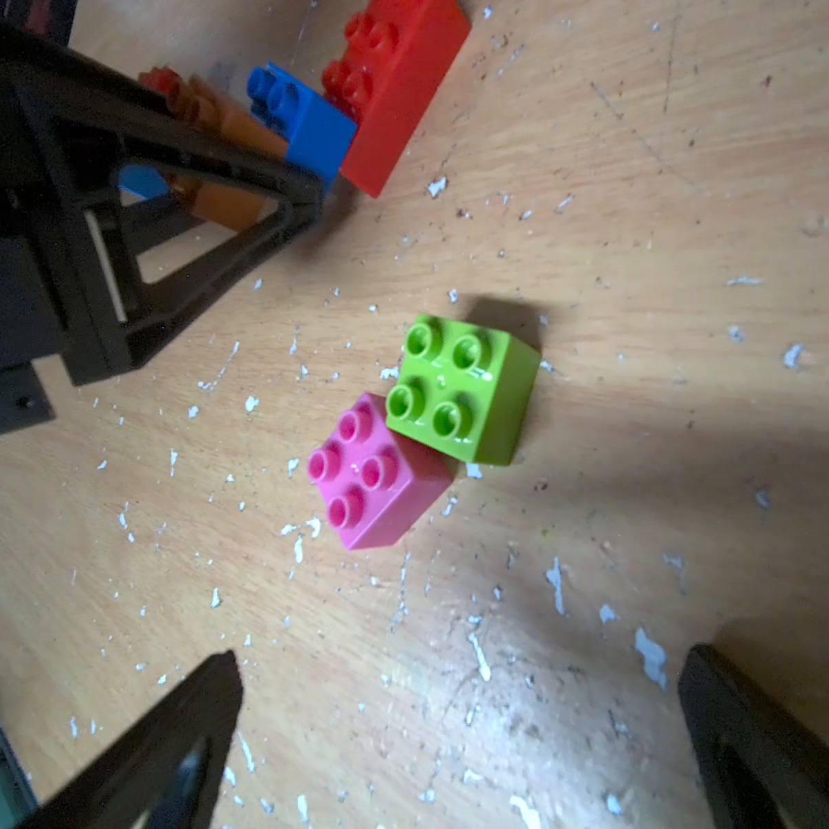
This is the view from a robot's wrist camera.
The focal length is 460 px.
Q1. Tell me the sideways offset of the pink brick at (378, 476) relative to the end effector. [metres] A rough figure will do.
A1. left 0.02 metres

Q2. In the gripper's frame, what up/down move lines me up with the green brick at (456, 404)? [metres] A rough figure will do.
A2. up 0.04 metres

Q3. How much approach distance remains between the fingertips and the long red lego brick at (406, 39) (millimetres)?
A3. 120 millimetres

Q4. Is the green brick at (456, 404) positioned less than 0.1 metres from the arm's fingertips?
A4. yep

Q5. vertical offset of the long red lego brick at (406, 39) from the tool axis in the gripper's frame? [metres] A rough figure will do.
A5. up 0.12 metres

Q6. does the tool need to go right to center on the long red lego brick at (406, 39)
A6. nope

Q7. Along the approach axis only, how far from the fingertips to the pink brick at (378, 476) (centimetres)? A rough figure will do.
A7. 4 centimetres

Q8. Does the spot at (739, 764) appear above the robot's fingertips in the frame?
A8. nope

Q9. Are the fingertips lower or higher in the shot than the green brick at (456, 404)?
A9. lower

